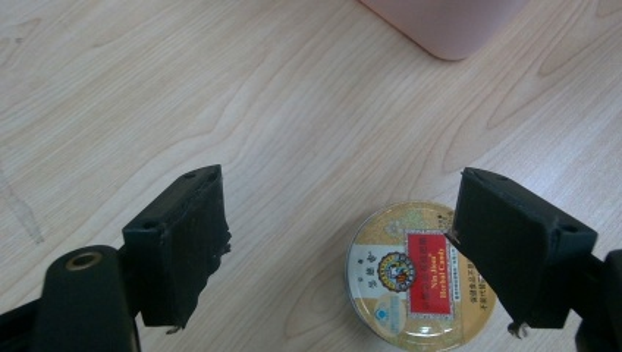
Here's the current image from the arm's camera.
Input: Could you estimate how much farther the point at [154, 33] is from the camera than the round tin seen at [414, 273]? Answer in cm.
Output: 7.3 cm
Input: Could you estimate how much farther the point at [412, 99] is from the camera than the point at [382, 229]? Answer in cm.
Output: 4.1 cm
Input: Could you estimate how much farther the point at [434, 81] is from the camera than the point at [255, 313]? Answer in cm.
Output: 2.7 cm
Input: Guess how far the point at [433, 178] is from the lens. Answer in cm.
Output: 18.4 cm
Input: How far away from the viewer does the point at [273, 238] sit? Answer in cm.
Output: 18.1 cm
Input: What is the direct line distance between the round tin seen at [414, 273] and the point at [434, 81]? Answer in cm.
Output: 12.0 cm
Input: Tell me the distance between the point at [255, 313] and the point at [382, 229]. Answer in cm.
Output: 8.2 cm
